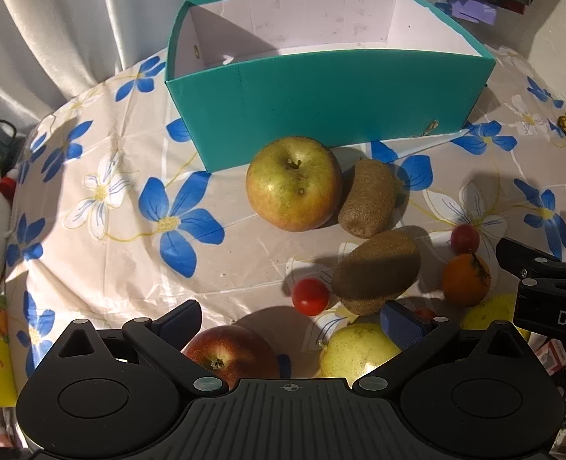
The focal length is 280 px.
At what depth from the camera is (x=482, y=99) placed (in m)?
0.286

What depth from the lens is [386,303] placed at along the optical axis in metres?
0.125

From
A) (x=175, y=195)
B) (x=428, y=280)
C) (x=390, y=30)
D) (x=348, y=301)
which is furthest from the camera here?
(x=390, y=30)

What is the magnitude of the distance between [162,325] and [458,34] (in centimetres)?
35.5

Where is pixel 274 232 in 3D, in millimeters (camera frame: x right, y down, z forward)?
(-7, 2, 227)

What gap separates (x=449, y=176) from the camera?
23.9 cm

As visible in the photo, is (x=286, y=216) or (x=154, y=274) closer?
(x=286, y=216)

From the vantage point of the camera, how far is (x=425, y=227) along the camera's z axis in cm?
22.0

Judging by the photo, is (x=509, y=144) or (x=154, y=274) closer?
(x=154, y=274)

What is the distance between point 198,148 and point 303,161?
94 millimetres

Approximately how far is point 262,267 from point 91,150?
0.274m

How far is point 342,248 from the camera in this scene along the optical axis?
0.218 meters

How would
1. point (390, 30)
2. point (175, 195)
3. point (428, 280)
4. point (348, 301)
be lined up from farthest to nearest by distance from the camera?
point (390, 30) > point (175, 195) > point (428, 280) > point (348, 301)

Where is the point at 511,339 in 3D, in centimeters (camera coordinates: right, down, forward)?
(7.7, 3.7, 6.6)

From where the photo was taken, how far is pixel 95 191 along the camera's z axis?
0.262 metres

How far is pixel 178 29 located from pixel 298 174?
0.203 m

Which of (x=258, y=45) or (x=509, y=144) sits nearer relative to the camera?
(x=509, y=144)

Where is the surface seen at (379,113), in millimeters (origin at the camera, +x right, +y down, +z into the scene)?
(84, -103, 222)

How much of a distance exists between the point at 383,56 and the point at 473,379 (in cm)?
19.9

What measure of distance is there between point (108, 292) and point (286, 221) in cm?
17.3

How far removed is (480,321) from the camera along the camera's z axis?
0.144 m

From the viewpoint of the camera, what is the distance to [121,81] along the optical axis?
350 mm

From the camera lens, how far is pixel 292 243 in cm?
22.2
